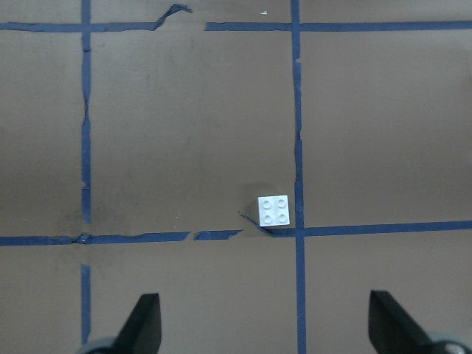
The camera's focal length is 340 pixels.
the small white studded plastic brick distance along gripper axis	8.1 inches
jaw alignment to the small white studded plastic brick	1.0 inches right / 0.1 inches up
